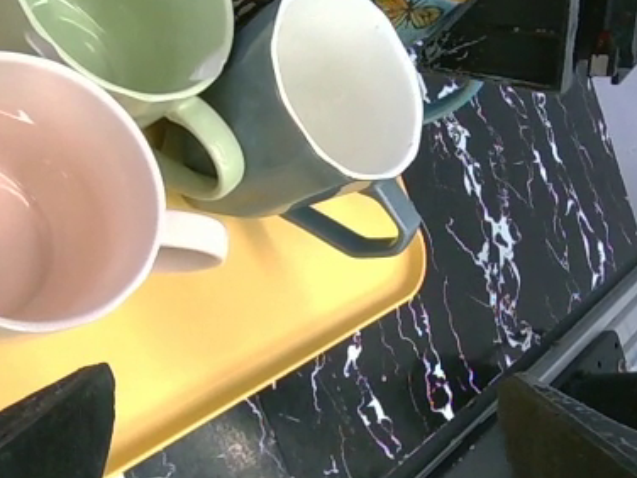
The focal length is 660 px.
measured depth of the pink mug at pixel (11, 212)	11in
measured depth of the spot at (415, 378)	17in
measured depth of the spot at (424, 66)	13in
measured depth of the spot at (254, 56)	10in
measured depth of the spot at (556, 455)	4in
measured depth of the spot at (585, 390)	20in
